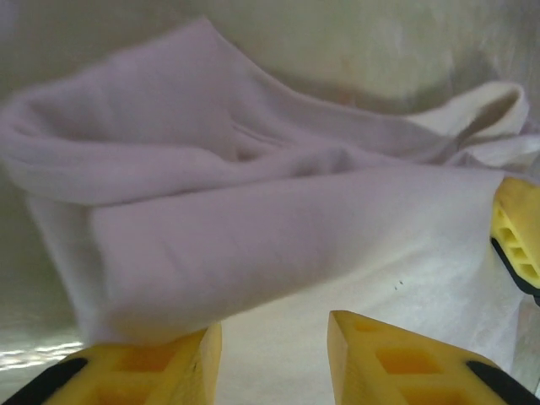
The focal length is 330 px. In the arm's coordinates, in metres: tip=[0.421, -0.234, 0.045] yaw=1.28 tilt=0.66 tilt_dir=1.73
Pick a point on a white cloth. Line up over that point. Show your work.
White cloth: at (231, 219)
Going straight down, the gripper lands at: (229, 271)
Error right in the image ≈ -0.012 m
Error up in the image ≈ 0.027 m
Image right, in the arm's axes = (cos(yaw), sin(yaw)) = (cos(1.28), sin(1.28)) = (0.287, 0.958)
Image up, in the arm's axes = (-sin(yaw), cos(yaw)) = (-0.958, 0.287)
Move = error right × image right + error up × image up = -0.012 × (0.287, 0.958) + 0.027 × (-0.958, 0.287) = (-0.029, -0.004) m
Goal = tip + move = (0.421, -0.234) + (-0.029, -0.004) = (0.392, -0.238) m
Length of the move = √((-0.029)² + (-0.004)²) = 0.029 m
Lined up already (within 0.02 m)? 0.029 ≥ 0.02, so no
